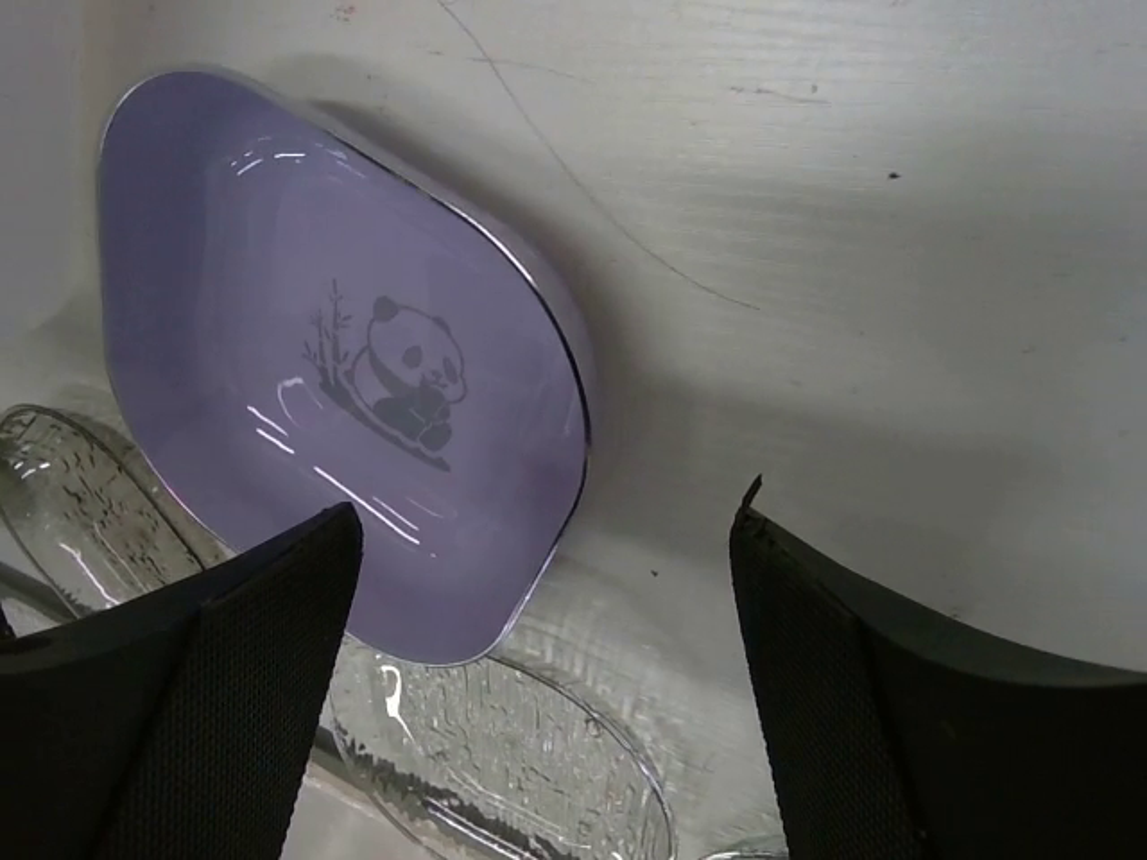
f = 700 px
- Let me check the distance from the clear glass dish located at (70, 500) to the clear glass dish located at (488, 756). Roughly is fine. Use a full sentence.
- A straight line from the clear glass dish located at (70, 500) to the clear glass dish located at (488, 756) would be 24 centimeters long.
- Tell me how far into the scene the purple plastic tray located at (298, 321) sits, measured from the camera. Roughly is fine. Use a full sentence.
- From where the picture was taken, the purple plastic tray located at (298, 321) is about 21 centimeters away.
